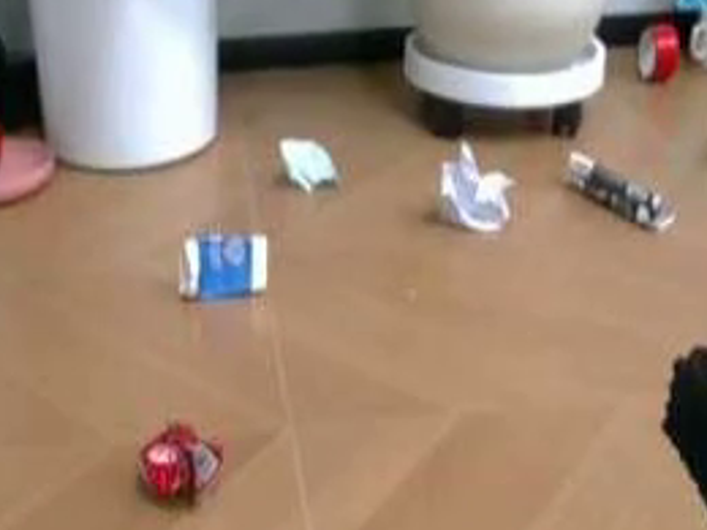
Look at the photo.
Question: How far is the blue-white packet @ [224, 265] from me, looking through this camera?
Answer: 49.3 inches.

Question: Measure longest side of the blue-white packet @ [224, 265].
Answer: 4.7 inches.

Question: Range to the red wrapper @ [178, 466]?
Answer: 35.9 inches.

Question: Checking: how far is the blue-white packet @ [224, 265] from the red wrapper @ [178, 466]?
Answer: 15.3 inches.

